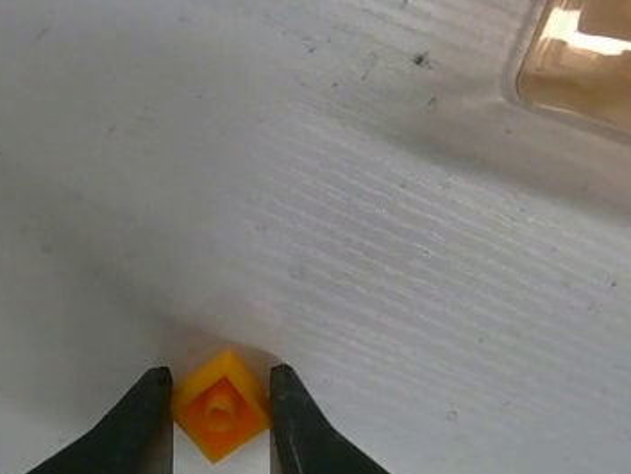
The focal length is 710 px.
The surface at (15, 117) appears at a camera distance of 13.2 centimetres.
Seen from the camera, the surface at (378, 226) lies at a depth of 14.2 centimetres.
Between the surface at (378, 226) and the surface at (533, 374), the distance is 4.7 centimetres.
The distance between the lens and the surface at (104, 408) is 14.8 centimetres.
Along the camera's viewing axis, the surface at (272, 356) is 14.8 centimetres out.
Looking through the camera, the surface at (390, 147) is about 13.8 centimetres away.
